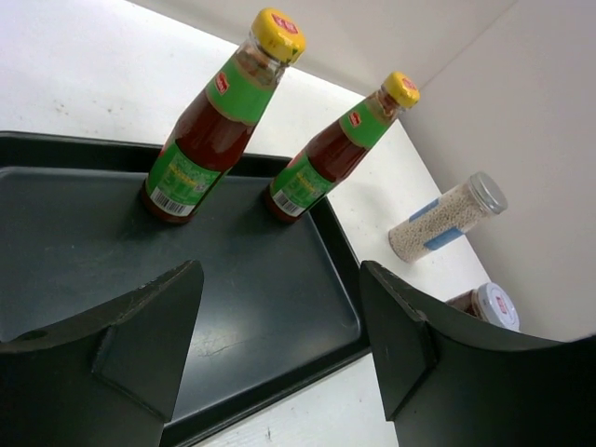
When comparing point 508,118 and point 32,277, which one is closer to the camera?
point 32,277

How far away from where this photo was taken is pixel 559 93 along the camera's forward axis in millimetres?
649

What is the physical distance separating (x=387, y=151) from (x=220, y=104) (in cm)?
52.2

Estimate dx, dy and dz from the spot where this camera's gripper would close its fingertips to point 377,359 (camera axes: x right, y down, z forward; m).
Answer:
(0.034, 0.027, -0.029)

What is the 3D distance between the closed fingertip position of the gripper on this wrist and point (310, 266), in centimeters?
25.6

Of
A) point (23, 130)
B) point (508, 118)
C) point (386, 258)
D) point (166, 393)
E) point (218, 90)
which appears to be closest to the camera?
point (166, 393)

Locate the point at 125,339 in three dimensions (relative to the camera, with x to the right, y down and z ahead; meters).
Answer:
(-0.038, 0.025, 0.083)

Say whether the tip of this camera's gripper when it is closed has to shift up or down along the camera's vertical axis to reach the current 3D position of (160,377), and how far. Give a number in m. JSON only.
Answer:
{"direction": "down", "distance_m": 0.027}

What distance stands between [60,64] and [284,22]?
0.823 feet

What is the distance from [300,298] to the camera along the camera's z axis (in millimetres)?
369

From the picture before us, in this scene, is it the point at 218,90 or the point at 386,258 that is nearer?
the point at 218,90

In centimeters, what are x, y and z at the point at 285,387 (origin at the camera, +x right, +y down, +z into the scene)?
(-0.5, 12.8, 29.1)

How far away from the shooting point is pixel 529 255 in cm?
68.3

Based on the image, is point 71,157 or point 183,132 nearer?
point 183,132

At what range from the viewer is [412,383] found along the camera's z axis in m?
0.09

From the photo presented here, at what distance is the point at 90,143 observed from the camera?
0.29m

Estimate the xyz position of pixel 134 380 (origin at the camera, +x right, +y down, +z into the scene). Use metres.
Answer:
(-0.038, 0.037, 0.088)

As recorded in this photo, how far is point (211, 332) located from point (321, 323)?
12.2 centimetres

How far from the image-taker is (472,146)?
0.76 metres

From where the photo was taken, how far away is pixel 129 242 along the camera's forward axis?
0.953 feet

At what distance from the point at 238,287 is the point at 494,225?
61.0 cm

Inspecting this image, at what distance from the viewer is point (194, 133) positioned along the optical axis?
0.25 metres

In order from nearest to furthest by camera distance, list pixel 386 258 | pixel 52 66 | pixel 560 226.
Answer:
pixel 52 66 → pixel 386 258 → pixel 560 226

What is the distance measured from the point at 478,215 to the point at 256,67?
347 mm

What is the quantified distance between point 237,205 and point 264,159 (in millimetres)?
68

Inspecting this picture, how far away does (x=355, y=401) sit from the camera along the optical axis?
347mm

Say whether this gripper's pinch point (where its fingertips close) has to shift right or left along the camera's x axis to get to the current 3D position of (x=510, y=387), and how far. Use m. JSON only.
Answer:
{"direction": "right", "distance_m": 0.036}
